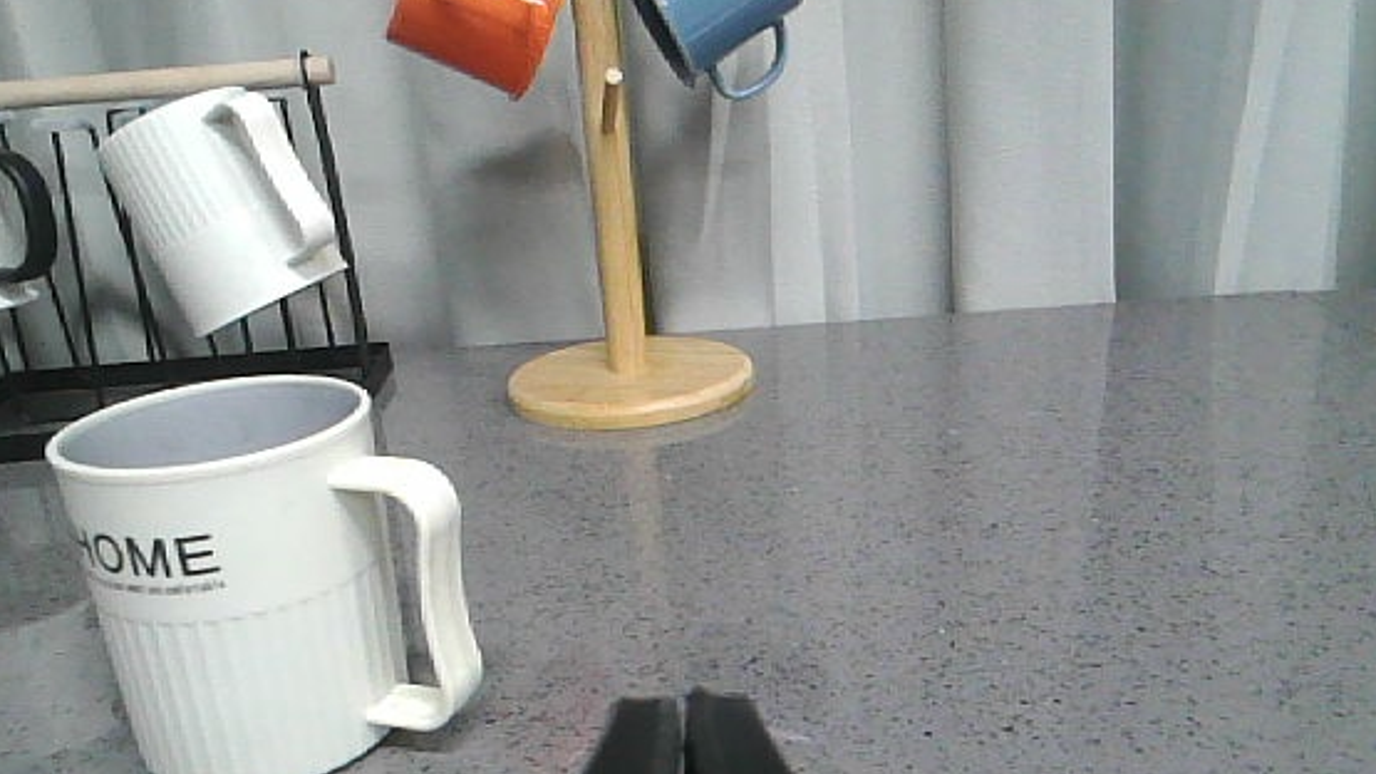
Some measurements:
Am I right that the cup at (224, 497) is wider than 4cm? Yes.
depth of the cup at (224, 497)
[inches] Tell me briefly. The z-distance from the camera to the cup at (224, 497) is 11.7in.
